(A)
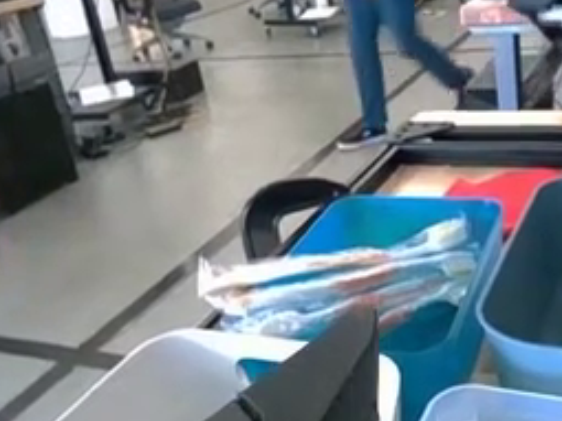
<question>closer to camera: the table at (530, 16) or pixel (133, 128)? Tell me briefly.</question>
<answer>It's the table at (530, 16).</answer>
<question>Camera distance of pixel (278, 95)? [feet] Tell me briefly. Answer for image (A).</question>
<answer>Maybe 15.0 ft.</answer>
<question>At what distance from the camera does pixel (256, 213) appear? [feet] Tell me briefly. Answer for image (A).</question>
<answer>Looks like 2.1 ft.</answer>
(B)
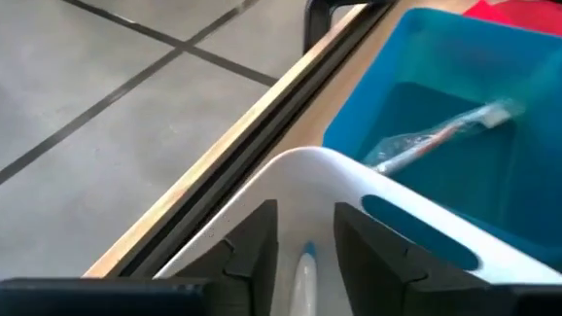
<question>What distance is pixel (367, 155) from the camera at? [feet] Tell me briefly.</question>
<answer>Roughly 0.9 ft.</answer>
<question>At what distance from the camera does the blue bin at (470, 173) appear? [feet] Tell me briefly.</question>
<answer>About 0.8 ft.</answer>
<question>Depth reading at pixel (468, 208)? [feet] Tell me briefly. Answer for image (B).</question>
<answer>Roughly 0.8 ft from the viewpoint.</answer>
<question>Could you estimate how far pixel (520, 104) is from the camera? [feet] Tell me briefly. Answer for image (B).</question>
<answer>About 0.9 ft.</answer>
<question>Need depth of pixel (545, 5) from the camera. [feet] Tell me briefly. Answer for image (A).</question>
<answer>About 1.2 ft.</answer>
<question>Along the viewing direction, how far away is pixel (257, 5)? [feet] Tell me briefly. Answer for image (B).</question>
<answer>Close to 7.4 ft.</answer>
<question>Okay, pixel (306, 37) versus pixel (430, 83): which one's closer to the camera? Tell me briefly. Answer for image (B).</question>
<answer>That would be pixel (430, 83).</answer>
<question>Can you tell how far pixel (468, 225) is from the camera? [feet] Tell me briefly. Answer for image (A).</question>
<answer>Maybe 1.6 ft.</answer>
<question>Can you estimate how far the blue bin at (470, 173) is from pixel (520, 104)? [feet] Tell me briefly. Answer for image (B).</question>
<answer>About 0.3 ft, straight-line.</answer>
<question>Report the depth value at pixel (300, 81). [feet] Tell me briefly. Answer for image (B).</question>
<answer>Looks like 1.0 ft.</answer>
